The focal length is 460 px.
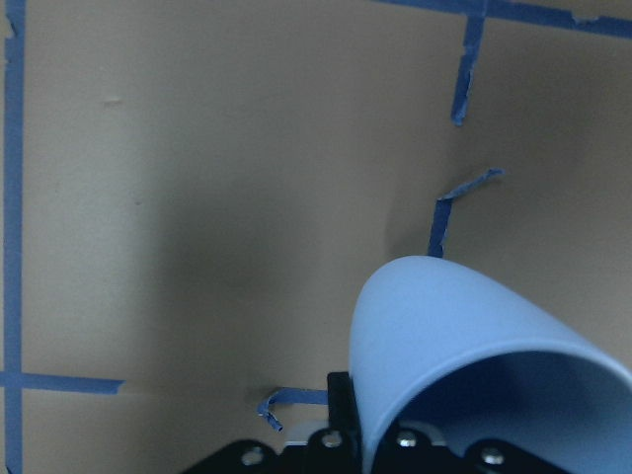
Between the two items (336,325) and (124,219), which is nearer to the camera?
(124,219)

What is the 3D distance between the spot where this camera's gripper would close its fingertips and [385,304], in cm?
3.7

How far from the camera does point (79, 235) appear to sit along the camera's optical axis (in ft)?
0.841

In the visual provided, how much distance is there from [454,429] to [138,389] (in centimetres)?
18.8

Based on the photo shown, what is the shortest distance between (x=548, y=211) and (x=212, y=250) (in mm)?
199

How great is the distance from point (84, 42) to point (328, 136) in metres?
0.136

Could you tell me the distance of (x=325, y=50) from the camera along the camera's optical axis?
0.246 meters

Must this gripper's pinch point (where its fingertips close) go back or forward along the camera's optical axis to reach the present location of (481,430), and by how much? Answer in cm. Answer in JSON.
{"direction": "forward", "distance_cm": 2.2}

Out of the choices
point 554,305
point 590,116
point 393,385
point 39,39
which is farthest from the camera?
point 554,305

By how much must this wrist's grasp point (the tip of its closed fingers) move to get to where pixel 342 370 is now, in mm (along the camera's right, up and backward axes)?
(2, -24, -123)

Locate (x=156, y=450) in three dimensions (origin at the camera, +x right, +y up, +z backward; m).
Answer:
(-0.101, -0.133, -0.286)

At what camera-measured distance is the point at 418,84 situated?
0.253 metres

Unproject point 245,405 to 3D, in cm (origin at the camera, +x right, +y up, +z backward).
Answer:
(-4.5, -10.3, -28.4)

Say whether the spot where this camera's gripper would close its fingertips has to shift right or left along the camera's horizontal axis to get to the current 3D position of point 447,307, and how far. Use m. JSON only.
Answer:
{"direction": "right", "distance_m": 0.029}

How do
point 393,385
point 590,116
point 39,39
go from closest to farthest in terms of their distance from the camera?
point 393,385 < point 39,39 < point 590,116

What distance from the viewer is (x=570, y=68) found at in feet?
0.843

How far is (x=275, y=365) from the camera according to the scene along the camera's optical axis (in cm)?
28.0

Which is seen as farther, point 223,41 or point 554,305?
point 554,305

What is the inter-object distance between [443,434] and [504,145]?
0.537ft

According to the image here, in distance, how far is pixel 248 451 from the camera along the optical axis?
0.105m

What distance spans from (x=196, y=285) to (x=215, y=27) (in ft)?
0.466

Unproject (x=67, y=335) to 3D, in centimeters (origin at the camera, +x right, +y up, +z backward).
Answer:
(-14.7, -5.6, -26.7)

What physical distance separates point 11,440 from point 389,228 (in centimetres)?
26.3

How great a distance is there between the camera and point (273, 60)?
24.5 cm

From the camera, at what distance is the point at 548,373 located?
0.169 m

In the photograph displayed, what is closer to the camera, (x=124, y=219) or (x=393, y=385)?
(x=393, y=385)

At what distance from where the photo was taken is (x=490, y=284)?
6.92 inches
